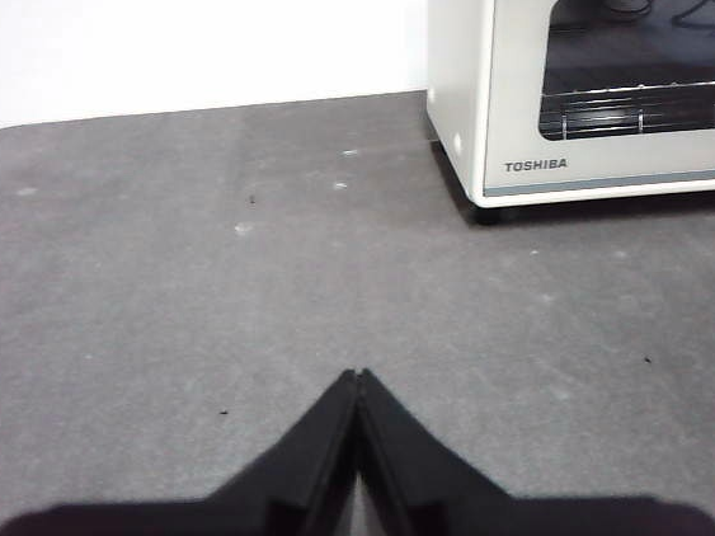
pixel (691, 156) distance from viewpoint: 15.4 inches
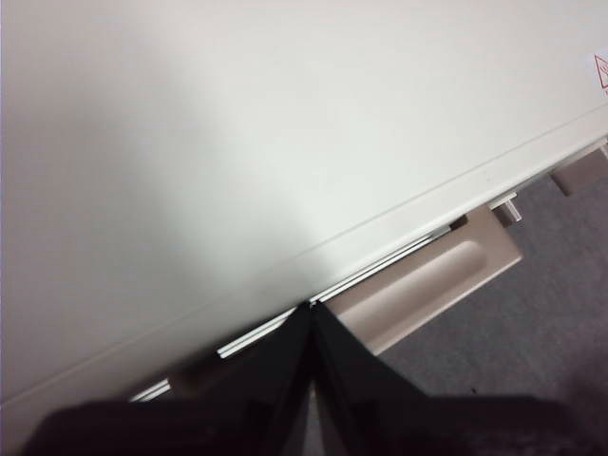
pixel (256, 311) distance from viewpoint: 4.6 inches
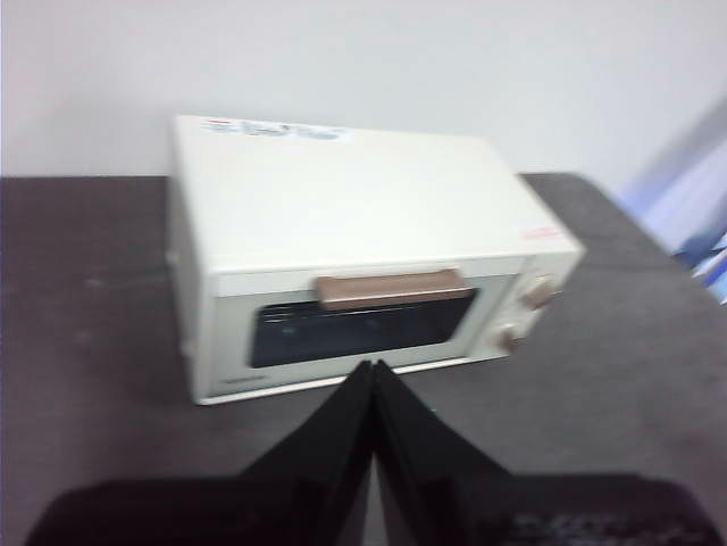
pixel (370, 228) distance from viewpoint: 17.9 inches
